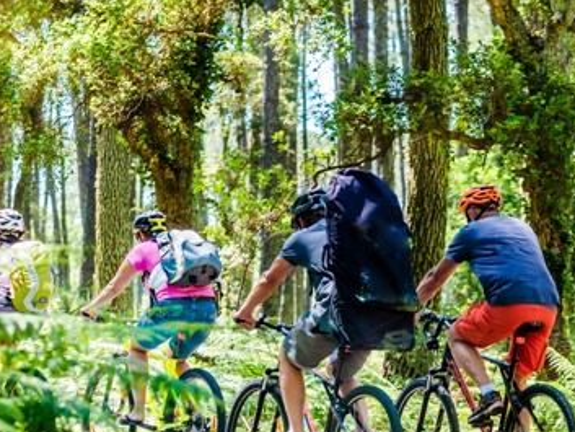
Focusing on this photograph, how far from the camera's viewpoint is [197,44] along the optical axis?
3977cm

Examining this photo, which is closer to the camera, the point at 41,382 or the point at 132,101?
the point at 41,382

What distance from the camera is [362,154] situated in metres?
39.5

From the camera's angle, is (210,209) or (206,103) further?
(210,209)

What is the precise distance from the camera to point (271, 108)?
70.3 metres

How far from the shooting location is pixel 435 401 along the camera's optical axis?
803 inches

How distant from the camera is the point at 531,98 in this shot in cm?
3465

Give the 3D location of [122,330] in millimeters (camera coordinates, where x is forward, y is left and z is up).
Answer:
(10861, 670, -465)

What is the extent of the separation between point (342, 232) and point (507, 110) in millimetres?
16657

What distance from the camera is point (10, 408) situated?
958 centimetres

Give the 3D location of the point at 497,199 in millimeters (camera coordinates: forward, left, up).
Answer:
(20224, -1585, 123)

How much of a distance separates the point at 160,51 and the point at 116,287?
14970 mm

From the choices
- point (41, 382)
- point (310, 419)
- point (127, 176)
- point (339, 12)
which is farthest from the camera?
point (127, 176)

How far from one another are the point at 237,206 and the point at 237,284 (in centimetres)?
563

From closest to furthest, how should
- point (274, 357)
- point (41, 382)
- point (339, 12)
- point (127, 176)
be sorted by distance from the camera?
1. point (41, 382)
2. point (274, 357)
3. point (339, 12)
4. point (127, 176)

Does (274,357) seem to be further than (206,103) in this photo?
No

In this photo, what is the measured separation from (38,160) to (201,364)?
706 inches

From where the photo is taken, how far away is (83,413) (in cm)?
973

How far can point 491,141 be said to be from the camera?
116 feet

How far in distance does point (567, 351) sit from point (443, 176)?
10.8ft

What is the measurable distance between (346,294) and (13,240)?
5544mm

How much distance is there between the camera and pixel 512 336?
19921 mm

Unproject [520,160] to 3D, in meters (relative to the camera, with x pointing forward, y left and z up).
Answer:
(36.00, -3.13, 0.74)
